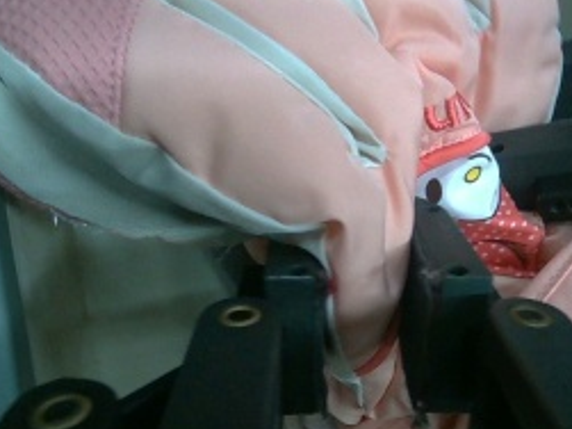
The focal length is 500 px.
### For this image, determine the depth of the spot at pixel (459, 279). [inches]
Close to 2.9 inches.

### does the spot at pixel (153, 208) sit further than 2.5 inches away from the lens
Yes.

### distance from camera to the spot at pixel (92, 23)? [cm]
Around 7.3 centimeters.

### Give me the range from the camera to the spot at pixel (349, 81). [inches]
3.2 inches from the camera.

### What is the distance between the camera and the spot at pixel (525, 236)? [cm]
Its depth is about 10.0 centimeters.

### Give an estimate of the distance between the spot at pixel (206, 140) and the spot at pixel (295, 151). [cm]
1.4 centimeters

